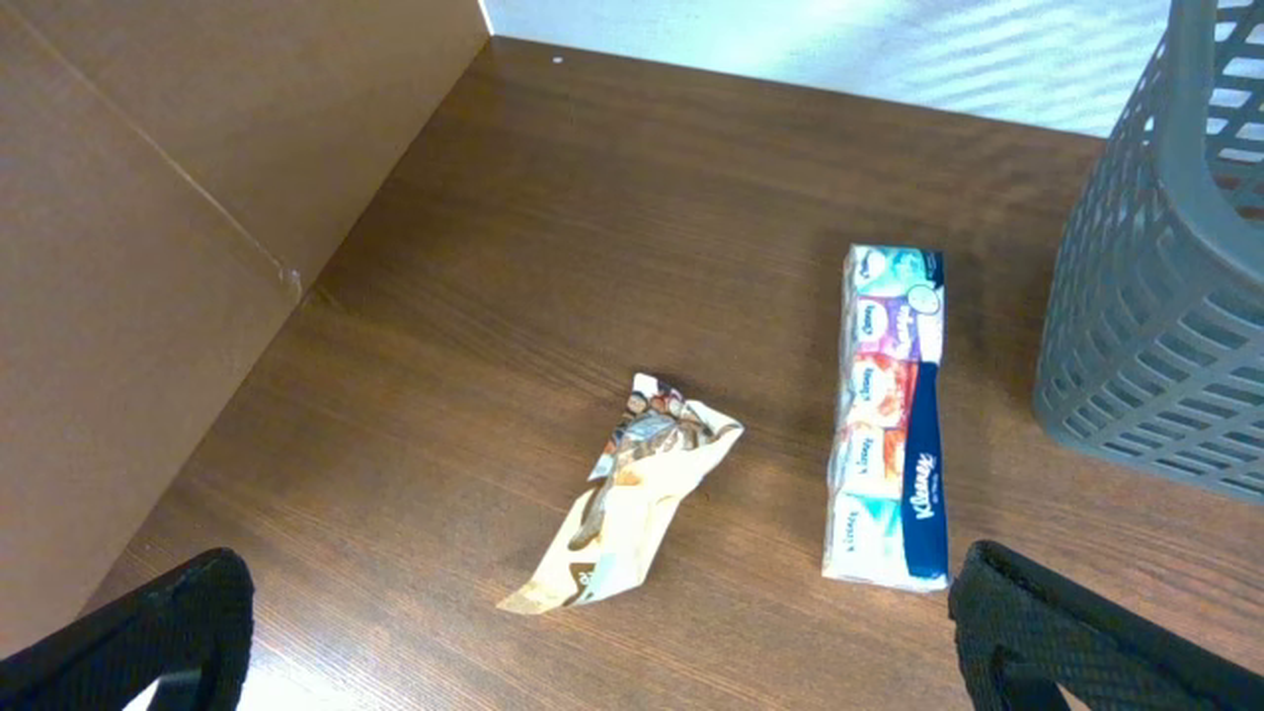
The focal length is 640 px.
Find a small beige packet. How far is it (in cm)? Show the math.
Location: (674, 437)
Opposite edges: (568, 605), (690, 402)
Span in pixels = sqrt((690 - 568)**2 + (605 - 402)**2) = 237 px
True span ~ 17.5 cm
Depth = focal length * true span / span in pixels = 640 * 17.5 / 237 = 47.3 cm
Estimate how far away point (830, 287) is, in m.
0.585
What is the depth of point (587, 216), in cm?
66.3
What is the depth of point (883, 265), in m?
0.516
